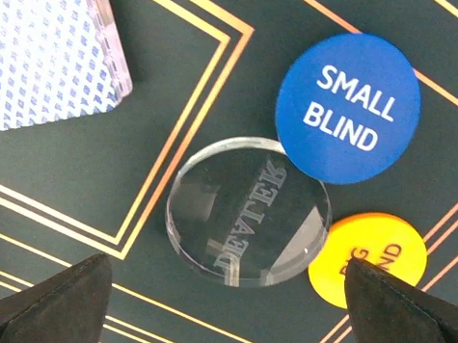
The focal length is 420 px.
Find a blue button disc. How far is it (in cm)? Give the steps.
Pixel: (347, 107)
Edge pixels: (347, 34), (347, 183)
Size in pixels = 183 − 34 = 149 px
Real size ≈ 4.9 cm
Distance from the camera = focal length × real size / size in pixels = 420 × 4.9 / 149 = 13.8 cm
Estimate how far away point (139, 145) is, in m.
0.154
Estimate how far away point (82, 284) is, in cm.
12.0
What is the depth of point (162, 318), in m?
0.199
